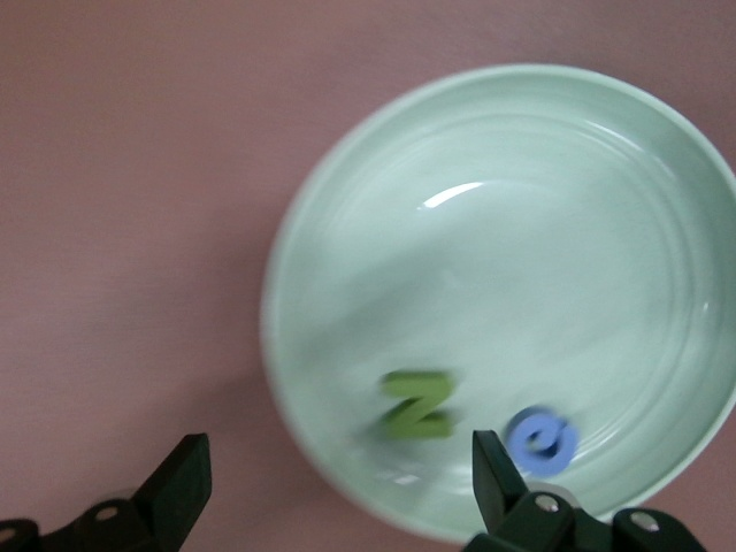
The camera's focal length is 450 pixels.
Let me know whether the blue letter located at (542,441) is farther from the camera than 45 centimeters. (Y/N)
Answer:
N.
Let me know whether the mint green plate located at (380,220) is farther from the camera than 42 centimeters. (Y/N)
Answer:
N.
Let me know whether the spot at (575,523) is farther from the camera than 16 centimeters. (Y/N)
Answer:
N.
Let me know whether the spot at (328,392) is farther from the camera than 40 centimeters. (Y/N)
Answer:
N.
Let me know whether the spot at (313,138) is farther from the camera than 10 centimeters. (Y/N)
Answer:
Y.
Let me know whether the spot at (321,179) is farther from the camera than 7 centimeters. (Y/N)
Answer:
Y.
